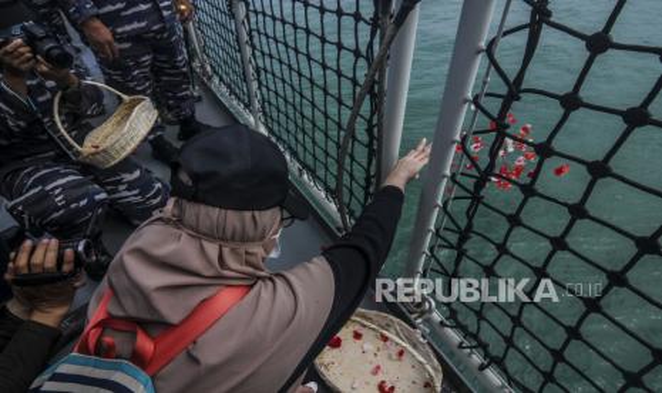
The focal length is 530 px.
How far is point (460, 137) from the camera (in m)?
1.281
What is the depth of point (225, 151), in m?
0.963
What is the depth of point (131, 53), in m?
2.149
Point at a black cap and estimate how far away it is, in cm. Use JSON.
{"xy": [235, 171], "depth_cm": 94.1}
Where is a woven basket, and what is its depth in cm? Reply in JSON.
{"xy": [111, 130], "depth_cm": 178.8}
